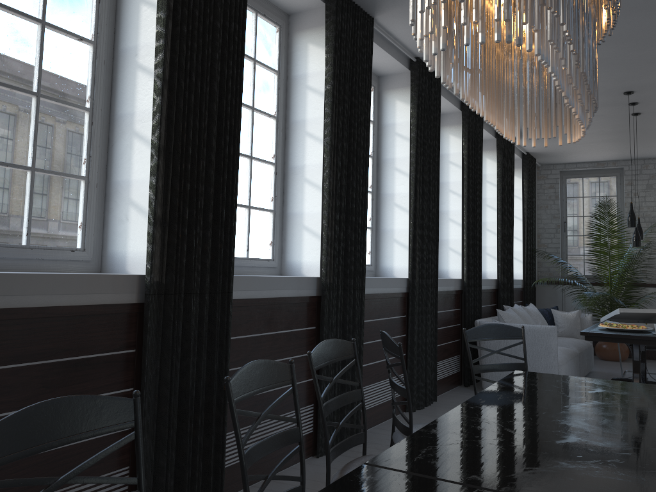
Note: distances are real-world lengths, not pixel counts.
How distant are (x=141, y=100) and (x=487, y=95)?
6.04 ft

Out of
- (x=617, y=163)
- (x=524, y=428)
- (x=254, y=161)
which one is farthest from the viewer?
(x=617, y=163)

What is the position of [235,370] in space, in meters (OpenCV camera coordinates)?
(-0.52, 0.83, 3.20)

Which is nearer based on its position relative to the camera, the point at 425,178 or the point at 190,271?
the point at 190,271

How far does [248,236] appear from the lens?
12.7 feet

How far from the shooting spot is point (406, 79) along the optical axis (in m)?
5.49

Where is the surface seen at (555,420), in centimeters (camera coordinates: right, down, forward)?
(88, 76, 218)

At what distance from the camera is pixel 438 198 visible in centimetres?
579

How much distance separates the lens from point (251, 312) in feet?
10.9

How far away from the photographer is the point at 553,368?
5.68 m

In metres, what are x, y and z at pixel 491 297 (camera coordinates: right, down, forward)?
(2.19, 1.00, 7.63)

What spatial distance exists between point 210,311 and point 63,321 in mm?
798

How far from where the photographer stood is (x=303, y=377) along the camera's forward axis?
3778 millimetres

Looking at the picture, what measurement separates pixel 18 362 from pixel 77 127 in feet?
3.90

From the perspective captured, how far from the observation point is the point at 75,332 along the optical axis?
2.36 m

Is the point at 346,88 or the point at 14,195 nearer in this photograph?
the point at 14,195

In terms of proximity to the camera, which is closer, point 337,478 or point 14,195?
point 337,478

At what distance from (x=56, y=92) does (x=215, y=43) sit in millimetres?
828

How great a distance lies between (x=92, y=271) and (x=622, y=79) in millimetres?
5471

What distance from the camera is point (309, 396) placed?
3.84 m

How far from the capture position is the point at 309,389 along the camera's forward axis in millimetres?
3841

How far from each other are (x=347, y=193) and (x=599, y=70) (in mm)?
3172

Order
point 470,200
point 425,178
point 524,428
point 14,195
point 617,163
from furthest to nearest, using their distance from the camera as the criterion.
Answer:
point 617,163 > point 470,200 > point 425,178 > point 14,195 > point 524,428
